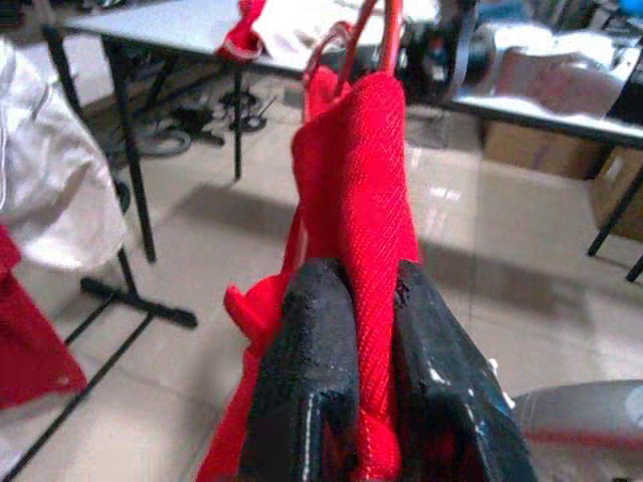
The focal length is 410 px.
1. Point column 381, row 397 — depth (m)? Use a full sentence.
From the viewpoint of this photo, point column 381, row 397 is 0.061 m away.
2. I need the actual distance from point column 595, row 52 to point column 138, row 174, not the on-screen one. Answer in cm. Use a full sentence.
The distance separating point column 595, row 52 and point column 138, row 174 is roughly 104.2 cm.
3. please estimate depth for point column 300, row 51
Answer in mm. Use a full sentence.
Point column 300, row 51 lies at roughly 813 mm from the camera.
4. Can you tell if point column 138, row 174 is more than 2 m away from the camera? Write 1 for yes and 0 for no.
0
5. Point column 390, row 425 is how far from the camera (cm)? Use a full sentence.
Seen from the camera, point column 390, row 425 lies at a depth of 6.1 cm.
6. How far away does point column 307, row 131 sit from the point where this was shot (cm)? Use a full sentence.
The range from the camera to point column 307, row 131 is 11.7 cm.
